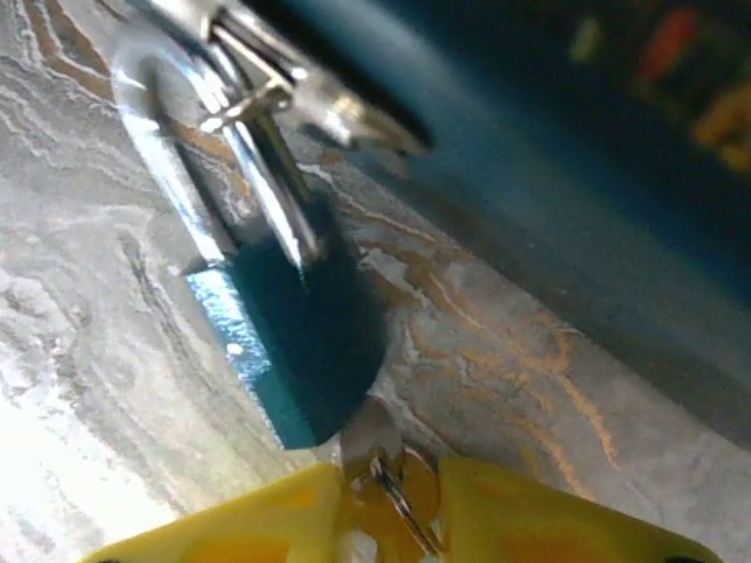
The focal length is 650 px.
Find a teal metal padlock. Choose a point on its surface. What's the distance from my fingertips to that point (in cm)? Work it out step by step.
Where the fingertips would meet: at (394, 492), depth ≈ 9.3 cm
Teal metal padlock: at (292, 310), depth ≈ 7.7 cm
Ahead = object depth - fingertip depth = 7.7 - 9.3 = -1.6 cm
Right of the fingertips ≈ -1.2 cm
Down from the fingertips ≈ -2.8 cm
Total distance = sqrt(ahead^2 + right^2 + down^2) = sqrt((-1.6)^2 + (-1.2)^2 + (-2.8)^2) = 3.4 cm
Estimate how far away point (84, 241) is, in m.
0.094
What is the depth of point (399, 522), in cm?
9.2
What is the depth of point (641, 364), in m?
0.091
